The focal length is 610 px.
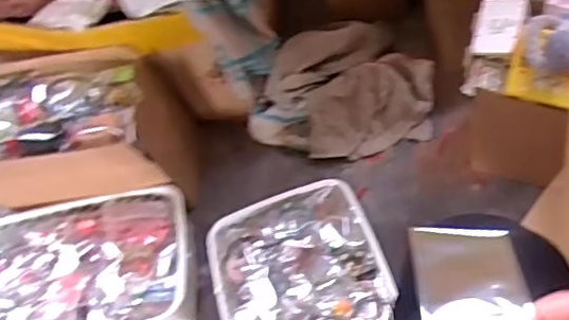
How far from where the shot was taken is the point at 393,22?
105.0 cm

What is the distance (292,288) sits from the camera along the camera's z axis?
74.9 centimetres

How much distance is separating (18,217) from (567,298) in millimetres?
801

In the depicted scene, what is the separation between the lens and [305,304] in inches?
28.84

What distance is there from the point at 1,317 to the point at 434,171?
0.585m

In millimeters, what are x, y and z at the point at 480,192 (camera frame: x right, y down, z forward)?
(288, 48, 852)

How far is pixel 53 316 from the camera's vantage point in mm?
826

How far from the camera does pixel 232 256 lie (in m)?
0.801

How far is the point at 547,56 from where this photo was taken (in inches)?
24.81

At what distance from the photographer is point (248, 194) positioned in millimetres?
973

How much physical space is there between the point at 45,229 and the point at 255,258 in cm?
30.3

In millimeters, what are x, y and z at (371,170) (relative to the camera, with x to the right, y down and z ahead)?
(135, 15, 915)

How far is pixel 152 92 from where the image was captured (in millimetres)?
856

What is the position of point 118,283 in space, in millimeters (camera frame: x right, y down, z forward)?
(-194, 152, 820)

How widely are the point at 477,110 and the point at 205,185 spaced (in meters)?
0.432

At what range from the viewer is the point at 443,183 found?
0.878 metres

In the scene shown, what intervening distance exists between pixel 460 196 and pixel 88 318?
1.663 feet
